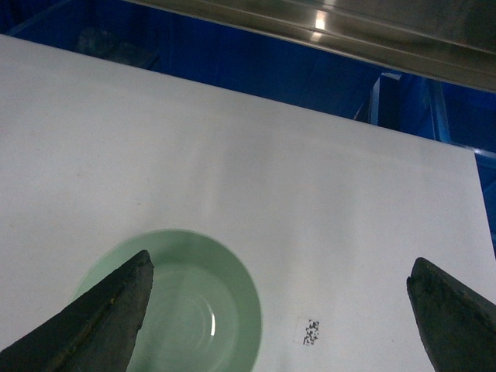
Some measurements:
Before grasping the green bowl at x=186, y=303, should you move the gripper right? Nope.
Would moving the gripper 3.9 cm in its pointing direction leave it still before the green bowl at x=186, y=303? Yep.
